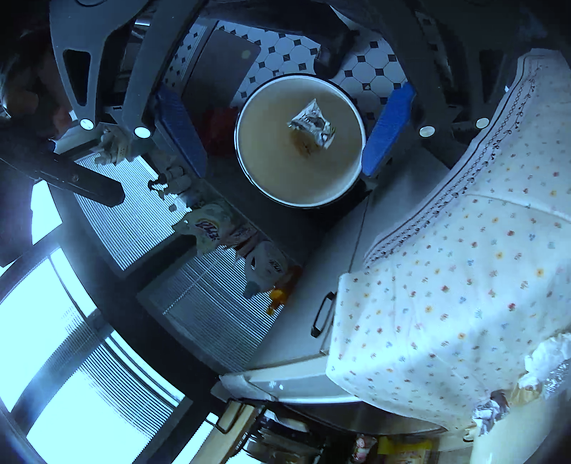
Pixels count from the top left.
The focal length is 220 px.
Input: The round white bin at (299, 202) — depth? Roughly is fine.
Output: ~403 mm
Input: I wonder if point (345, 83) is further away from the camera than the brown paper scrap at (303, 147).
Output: Yes
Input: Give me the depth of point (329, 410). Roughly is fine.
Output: ~433 mm
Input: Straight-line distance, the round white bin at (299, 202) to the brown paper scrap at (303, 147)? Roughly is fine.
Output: ~233 mm
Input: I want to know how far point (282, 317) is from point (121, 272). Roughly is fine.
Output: ~589 mm
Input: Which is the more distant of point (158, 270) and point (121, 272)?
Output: Point (158, 270)
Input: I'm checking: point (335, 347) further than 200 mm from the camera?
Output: Yes
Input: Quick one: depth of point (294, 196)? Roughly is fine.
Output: ~420 mm
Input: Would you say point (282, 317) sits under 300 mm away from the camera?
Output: No
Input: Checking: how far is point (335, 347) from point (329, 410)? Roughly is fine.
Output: ~364 mm
